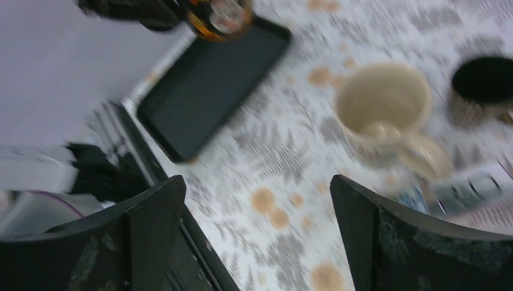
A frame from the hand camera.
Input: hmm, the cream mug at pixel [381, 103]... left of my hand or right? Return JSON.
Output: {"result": "right"}
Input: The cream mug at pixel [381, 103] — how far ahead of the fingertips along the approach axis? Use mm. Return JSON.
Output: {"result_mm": 171}
